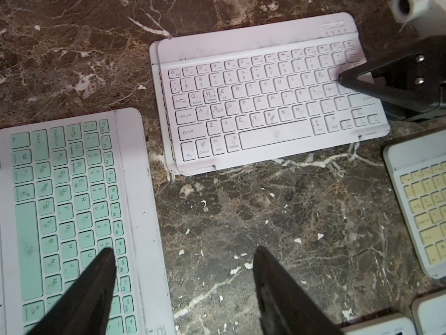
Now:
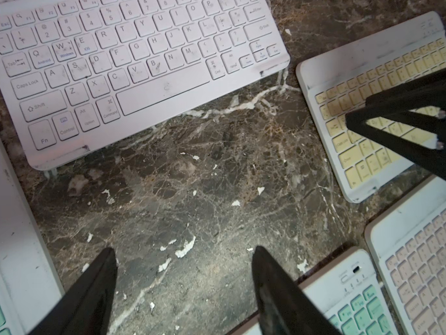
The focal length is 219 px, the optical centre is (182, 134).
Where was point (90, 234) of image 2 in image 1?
[188, 229]
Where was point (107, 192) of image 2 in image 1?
[204, 202]
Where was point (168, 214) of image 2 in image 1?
[244, 232]
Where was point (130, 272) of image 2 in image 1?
[210, 267]
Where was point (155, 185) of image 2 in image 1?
[239, 207]
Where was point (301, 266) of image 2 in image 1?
[346, 313]
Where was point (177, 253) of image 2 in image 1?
[246, 265]
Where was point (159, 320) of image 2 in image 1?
[224, 311]
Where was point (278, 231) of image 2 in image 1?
[329, 275]
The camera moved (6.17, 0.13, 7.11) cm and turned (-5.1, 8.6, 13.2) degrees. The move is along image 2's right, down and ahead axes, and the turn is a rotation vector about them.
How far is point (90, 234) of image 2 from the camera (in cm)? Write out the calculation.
In image 1: (188, 229)
Lens distortion: small, but non-square pixels can throw off triangulation
Estimated depth ≈ 17.0 cm
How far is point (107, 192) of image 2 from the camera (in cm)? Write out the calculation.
In image 1: (204, 202)
Lens distortion: small, but non-square pixels can throw off triangulation
Estimated depth ≈ 17.7 cm
